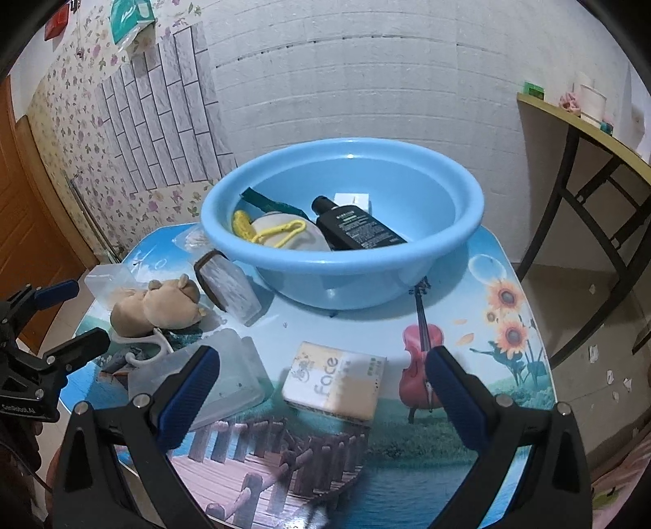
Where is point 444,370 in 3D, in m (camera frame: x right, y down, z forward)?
(0.048, 0.038, 0.084)

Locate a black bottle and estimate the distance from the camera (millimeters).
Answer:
(358, 228), 250 millimeters

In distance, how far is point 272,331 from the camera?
21.4cm

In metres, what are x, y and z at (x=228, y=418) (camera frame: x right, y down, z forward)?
(-0.072, 0.110, 0.158)

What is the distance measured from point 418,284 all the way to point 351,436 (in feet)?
0.504

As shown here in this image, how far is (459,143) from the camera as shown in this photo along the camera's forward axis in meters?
0.574

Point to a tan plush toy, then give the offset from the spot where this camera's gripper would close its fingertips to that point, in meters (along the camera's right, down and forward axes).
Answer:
[159,305], offset (-0.146, -0.008, 0.058)

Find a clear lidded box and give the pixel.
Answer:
(234, 373)

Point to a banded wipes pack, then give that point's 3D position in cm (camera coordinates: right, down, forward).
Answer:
[228, 289], at (-8.0, 1.3, 20.2)

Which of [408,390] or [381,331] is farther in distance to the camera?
[381,331]

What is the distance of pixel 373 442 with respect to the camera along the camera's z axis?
5.41 inches

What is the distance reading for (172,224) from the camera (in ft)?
3.333

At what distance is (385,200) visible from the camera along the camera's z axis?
304mm

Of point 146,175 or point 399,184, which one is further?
point 146,175

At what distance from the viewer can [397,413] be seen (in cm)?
15.0

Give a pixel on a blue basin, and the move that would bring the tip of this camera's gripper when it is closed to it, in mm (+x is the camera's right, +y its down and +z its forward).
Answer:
(342, 269), offset (9, -39, -3)

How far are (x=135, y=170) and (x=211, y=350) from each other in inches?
45.94

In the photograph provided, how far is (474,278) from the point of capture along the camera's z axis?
0.229m

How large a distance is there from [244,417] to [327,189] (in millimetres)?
283

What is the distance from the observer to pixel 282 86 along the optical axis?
55.1cm

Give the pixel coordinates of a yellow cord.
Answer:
(285, 236)

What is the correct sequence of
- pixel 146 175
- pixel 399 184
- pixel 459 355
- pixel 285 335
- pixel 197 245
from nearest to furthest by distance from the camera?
pixel 459 355 → pixel 285 335 → pixel 197 245 → pixel 399 184 → pixel 146 175

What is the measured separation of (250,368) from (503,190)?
2.864ft
